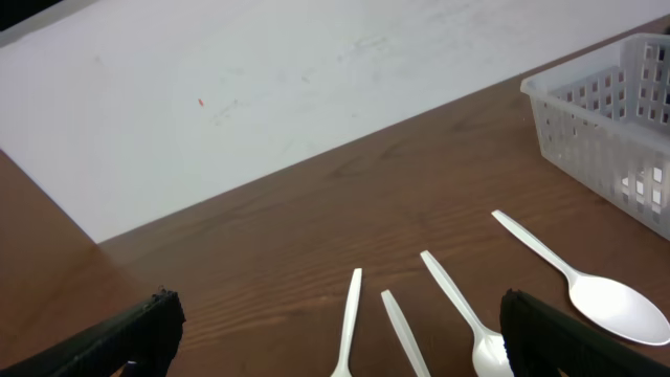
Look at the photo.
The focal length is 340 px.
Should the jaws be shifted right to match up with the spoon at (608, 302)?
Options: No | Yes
Yes
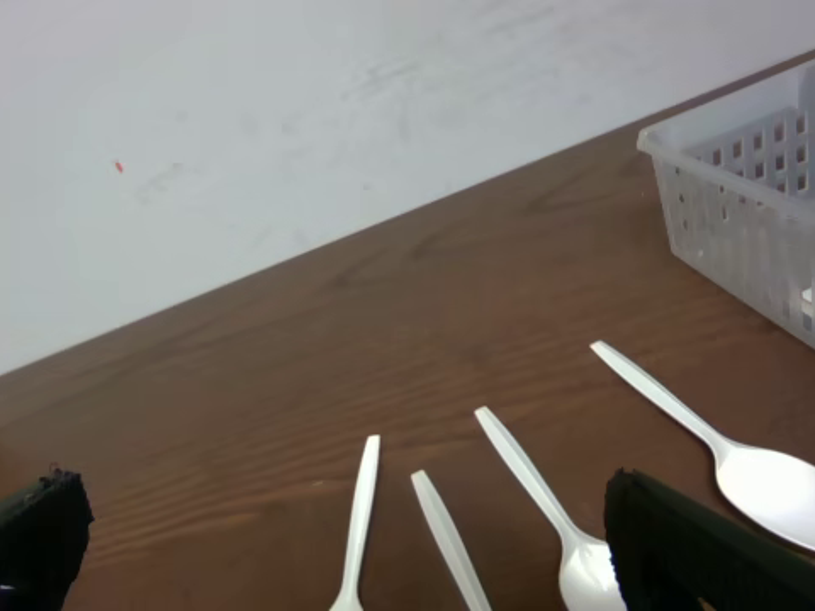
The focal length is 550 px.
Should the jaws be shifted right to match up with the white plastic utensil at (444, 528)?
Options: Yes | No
Yes
